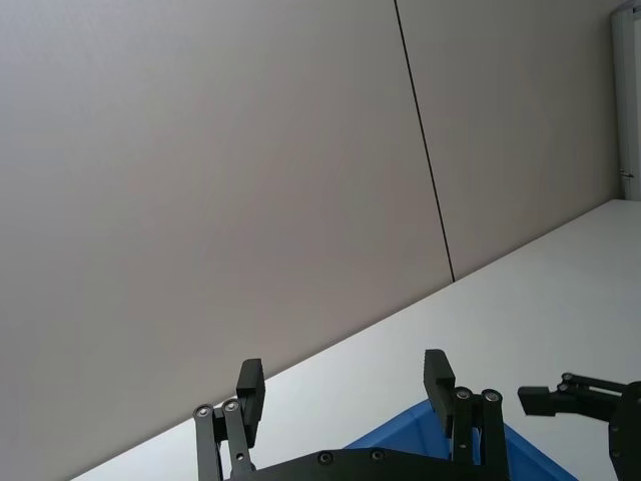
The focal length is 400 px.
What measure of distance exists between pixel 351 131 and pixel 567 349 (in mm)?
391

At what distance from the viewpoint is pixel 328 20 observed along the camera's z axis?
0.528 metres

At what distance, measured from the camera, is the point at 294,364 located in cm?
59.9

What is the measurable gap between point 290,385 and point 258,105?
0.379 meters

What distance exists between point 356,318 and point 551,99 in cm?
52.1

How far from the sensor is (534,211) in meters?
0.736

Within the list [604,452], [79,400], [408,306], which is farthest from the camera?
[408,306]

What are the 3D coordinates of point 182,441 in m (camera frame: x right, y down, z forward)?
(-0.178, 0.264, 0.500)

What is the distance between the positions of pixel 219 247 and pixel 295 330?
0.565ft

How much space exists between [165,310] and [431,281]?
42.2 cm

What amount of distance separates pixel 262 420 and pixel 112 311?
231 mm

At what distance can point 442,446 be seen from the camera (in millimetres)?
361

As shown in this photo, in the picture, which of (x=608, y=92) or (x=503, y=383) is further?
(x=608, y=92)

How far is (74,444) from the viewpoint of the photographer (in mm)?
491

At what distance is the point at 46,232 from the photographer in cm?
44.2

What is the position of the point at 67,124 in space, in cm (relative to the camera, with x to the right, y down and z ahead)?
(-28.3, -12.2, 43.4)

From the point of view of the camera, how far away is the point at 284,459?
1.412 ft

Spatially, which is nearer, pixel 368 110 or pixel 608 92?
pixel 368 110

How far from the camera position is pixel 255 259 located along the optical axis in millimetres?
544

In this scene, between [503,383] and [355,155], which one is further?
[355,155]

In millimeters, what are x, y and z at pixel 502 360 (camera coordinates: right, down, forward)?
(219, 153, 478)

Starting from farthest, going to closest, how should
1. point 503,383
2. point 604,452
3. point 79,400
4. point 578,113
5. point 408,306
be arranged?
1. point 578,113
2. point 408,306
3. point 79,400
4. point 503,383
5. point 604,452

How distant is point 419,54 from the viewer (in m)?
0.588
